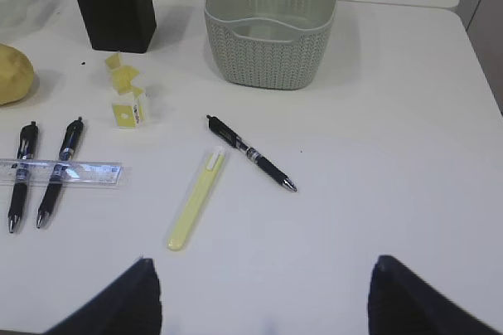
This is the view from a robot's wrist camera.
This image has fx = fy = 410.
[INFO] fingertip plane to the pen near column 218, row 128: 352 mm.
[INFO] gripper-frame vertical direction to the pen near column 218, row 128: Down.
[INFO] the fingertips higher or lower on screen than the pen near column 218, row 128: Lower.
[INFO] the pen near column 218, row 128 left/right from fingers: Left 44 mm.
